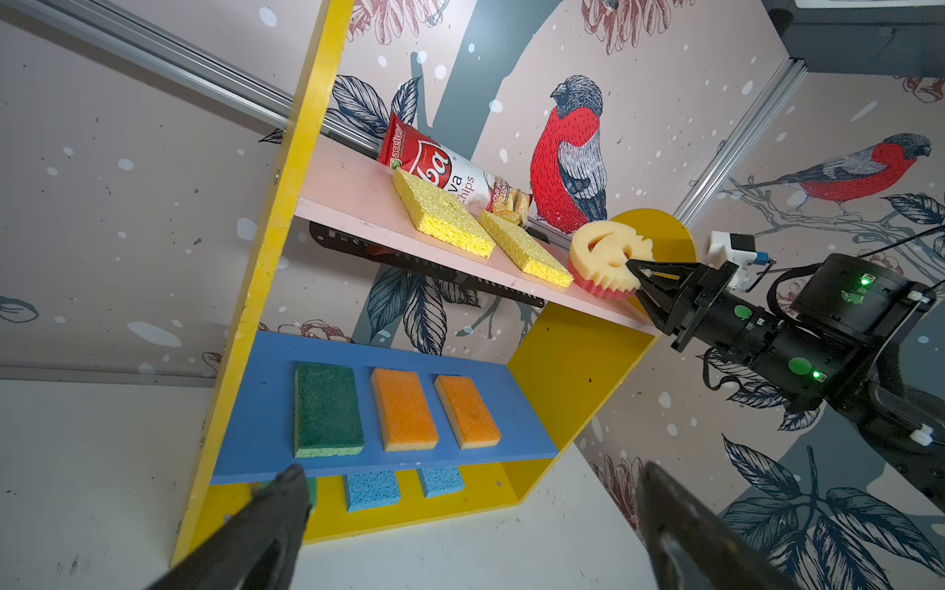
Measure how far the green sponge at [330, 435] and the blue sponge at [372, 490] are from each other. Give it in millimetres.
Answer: 169 mm
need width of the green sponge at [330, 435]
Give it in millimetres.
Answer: 70 mm
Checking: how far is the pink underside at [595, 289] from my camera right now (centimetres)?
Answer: 41.9 cm
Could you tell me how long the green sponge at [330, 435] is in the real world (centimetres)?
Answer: 11.4 cm
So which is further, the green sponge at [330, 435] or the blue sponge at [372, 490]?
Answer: The blue sponge
